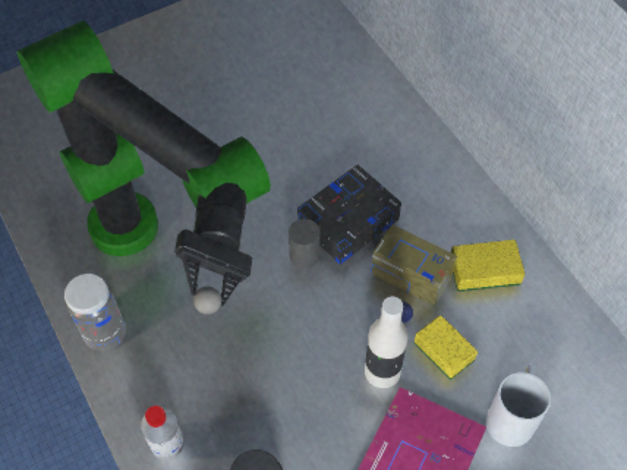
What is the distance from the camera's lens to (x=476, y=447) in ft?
4.481

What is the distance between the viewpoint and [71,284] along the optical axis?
1.385 metres

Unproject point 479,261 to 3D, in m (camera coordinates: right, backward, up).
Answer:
(0.289, -1.535, -0.047)

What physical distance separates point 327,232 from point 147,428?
473 mm

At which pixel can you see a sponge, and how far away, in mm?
[446,347], 1445 mm

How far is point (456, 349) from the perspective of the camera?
4.737 ft

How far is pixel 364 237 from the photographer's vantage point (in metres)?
1.570

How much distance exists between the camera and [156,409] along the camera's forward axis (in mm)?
1294

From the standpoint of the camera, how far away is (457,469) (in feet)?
4.417

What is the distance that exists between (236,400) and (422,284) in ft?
1.216

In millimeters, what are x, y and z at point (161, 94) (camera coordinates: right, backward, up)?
(-310, -1801, 287)

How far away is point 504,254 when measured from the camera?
1.543 m

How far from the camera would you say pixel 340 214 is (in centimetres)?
156.6

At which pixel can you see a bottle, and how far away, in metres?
[163, 432], 1.300 metres
